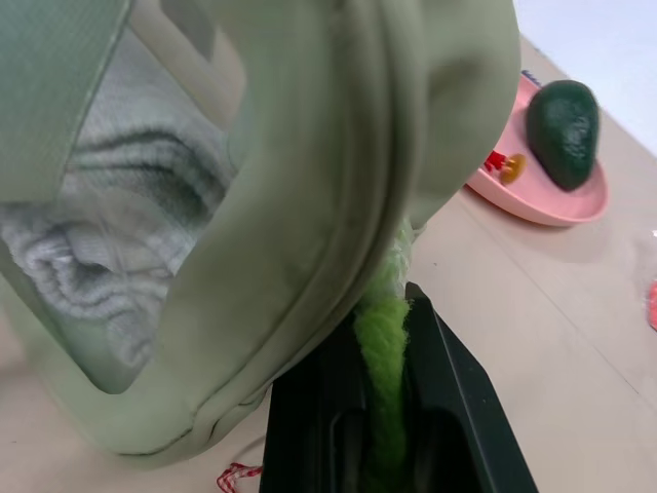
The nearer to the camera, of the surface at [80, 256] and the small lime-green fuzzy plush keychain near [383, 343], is the small lime-green fuzzy plush keychain near [383, 343].
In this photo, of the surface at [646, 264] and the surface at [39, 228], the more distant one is the surface at [646, 264].
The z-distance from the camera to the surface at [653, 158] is 49.7 centimeters.
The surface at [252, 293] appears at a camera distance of 6.3 centimeters.
